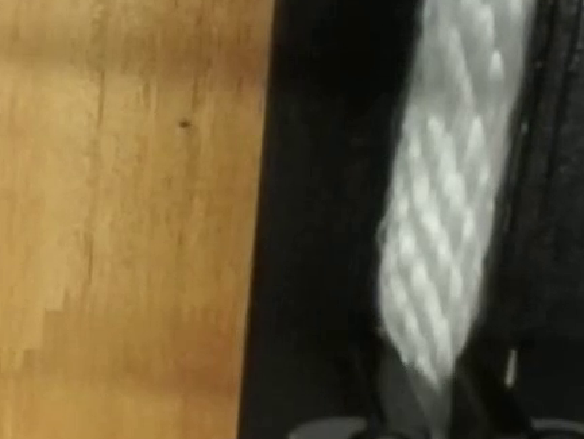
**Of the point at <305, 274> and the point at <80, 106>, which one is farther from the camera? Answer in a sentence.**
From the camera's viewpoint, the farther of the point at <80, 106> and the point at <305, 274> is the point at <80, 106>.

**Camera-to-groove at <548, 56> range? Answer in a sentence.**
In this image, the depth of the groove at <548, 56> is roughly 0.157 meters.

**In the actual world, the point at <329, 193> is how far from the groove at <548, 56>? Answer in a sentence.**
The actual distance between the point at <329, 193> and the groove at <548, 56> is close to 0.040 meters.

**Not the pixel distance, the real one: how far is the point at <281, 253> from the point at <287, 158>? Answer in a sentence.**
The distance from the point at <281, 253> to the point at <287, 158> is 0.016 meters.

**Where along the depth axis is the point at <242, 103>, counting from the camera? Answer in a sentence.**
The camera's distance to the point at <242, 103> comes out to 0.215 meters.

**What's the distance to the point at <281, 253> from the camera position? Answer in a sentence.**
The point at <281, 253> is at a depth of 0.165 meters.

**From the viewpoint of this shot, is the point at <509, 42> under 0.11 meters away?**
no

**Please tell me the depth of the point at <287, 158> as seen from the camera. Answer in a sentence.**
Seen from the camera, the point at <287, 158> lies at a depth of 0.161 meters.

